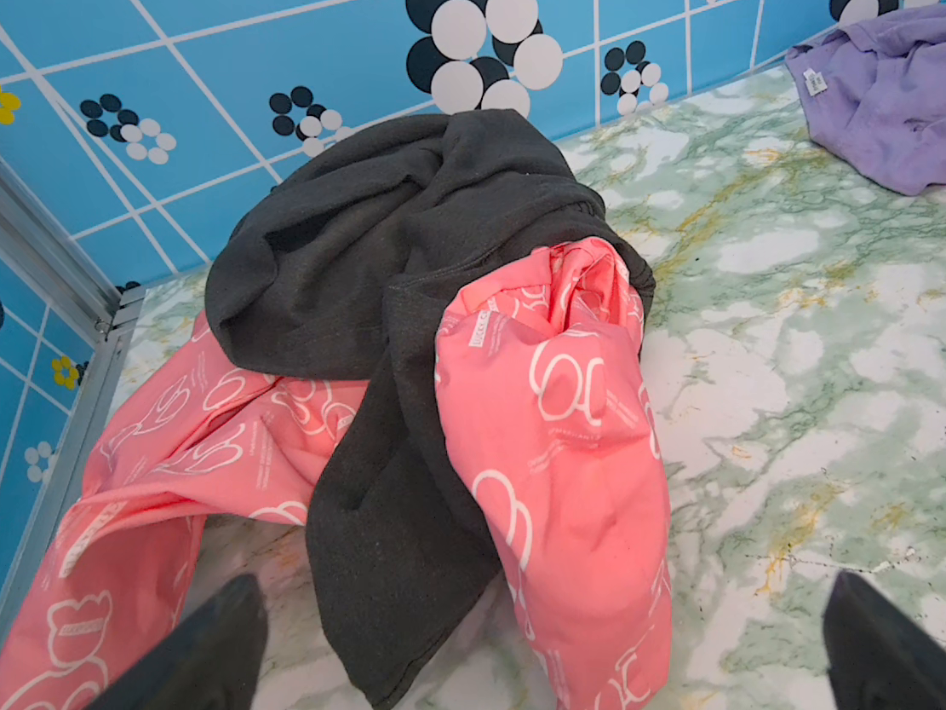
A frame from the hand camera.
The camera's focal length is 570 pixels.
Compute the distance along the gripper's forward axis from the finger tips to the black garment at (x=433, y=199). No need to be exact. about 0.30m
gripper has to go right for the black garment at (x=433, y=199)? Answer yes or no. no
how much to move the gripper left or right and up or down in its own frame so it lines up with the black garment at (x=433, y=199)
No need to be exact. left by 0.07m; down by 0.04m
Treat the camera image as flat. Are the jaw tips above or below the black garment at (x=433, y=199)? below
